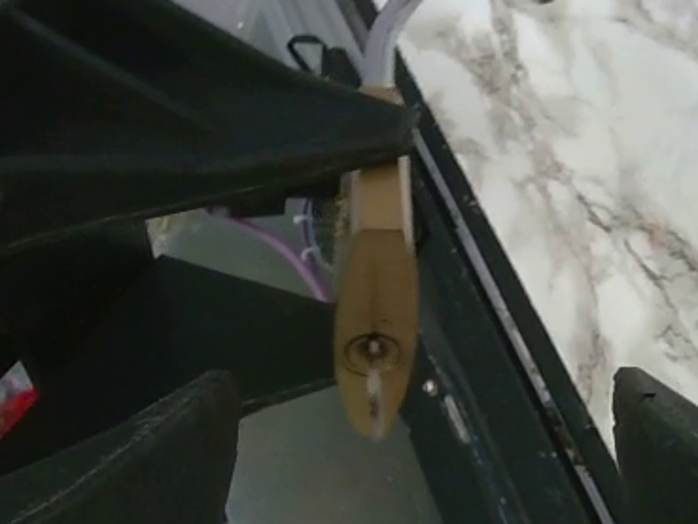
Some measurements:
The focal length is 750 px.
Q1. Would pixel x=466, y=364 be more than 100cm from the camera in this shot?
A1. no

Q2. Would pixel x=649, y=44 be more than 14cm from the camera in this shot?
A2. yes

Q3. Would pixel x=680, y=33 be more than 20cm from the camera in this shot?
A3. yes

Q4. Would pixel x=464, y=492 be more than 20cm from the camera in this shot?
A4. yes

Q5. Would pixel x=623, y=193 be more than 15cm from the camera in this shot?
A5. yes

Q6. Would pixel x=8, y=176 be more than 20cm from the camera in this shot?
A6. no

